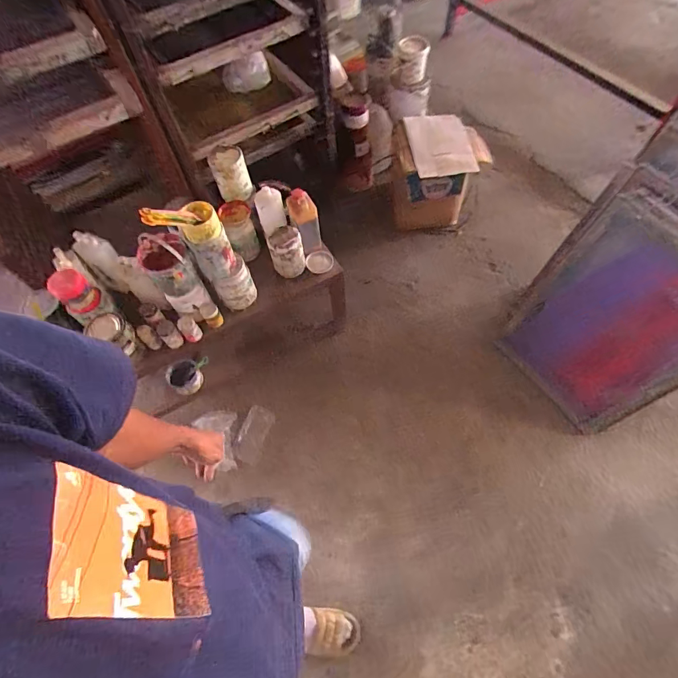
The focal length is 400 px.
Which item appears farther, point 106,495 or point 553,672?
point 553,672

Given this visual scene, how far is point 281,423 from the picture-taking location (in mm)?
1457

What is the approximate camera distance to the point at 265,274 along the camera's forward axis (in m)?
1.347

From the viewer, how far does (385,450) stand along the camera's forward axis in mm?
1412

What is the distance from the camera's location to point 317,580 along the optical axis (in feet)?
3.988

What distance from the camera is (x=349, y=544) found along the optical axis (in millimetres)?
1267

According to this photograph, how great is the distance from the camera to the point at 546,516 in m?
1.290

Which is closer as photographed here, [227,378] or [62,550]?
[62,550]

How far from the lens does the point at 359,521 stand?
129.8 cm

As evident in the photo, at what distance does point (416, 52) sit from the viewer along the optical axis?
186.1 cm

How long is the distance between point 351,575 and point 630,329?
1103 millimetres

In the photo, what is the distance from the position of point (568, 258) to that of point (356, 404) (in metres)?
0.855

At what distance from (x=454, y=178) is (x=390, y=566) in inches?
57.24

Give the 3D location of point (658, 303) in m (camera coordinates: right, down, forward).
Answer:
(0.876, -0.096, 1.106)

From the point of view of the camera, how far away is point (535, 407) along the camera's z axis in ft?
4.729

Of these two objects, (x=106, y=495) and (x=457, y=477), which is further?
(x=457, y=477)

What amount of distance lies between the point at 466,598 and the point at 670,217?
1192mm

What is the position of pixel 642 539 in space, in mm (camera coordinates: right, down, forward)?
(943, 621, 1252)

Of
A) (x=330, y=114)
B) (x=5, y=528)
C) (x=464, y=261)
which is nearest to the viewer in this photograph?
(x=5, y=528)

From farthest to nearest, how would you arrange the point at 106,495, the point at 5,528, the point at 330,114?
the point at 330,114 > the point at 106,495 > the point at 5,528

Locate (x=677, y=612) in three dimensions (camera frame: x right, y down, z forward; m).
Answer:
(0.979, 0.791, 1.168)

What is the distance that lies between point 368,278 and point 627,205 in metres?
0.970

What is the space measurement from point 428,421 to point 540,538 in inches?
19.20
